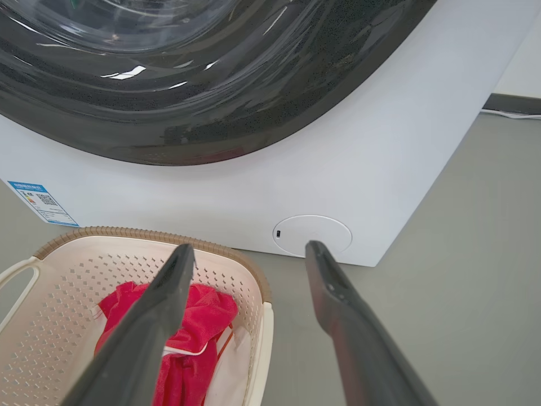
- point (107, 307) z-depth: 14.7 inches
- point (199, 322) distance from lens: 12.0 inches
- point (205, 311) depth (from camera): 12.5 inches
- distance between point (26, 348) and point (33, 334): 0.6 inches
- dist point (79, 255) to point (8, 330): 4.3 inches
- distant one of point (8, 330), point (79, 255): Point (79, 255)
